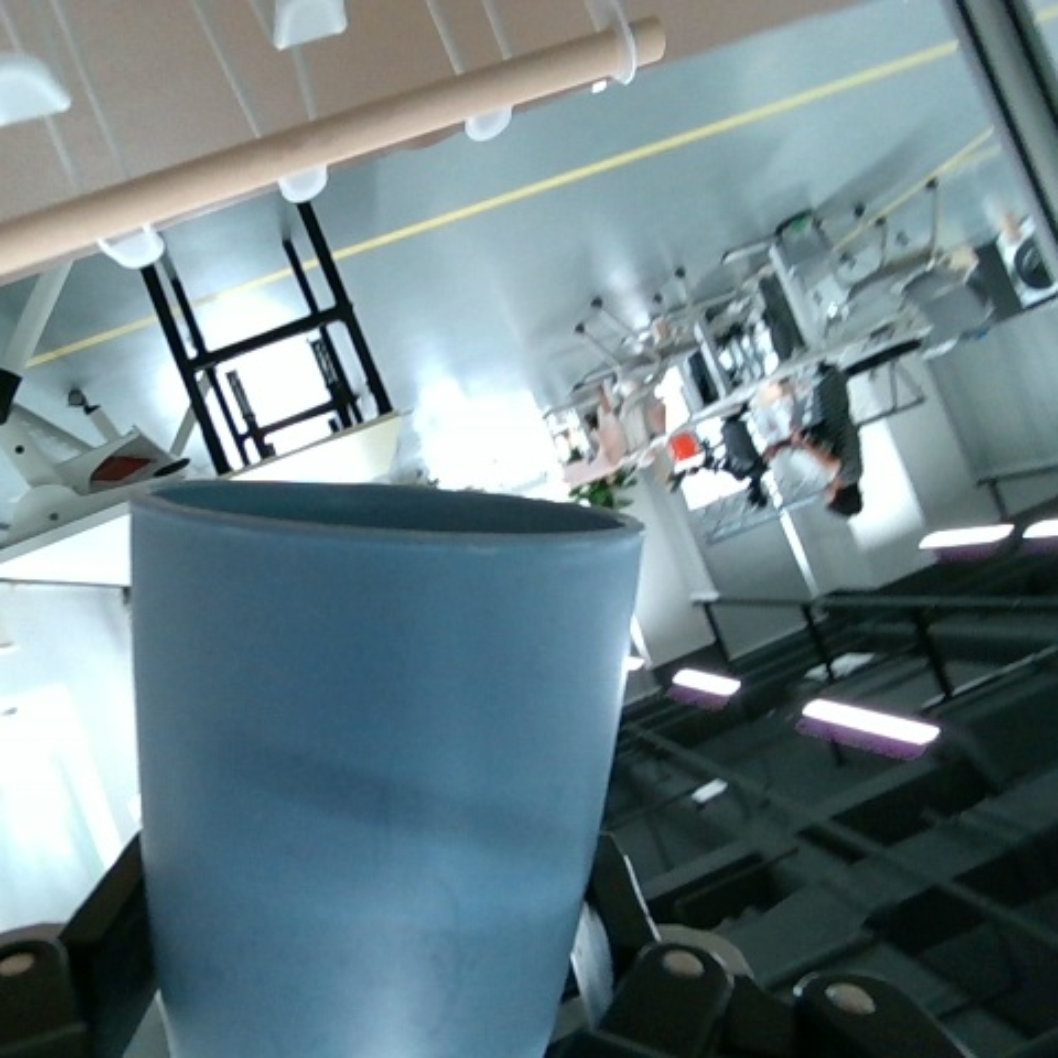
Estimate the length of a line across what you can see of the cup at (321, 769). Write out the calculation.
True span ≈ 6.7 cm
Edges: (139, 769), (609, 769)
Span in pixels = 609 − 139 = 470 px
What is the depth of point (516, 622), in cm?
10.3
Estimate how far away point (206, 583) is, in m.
0.103
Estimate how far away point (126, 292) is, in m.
2.518
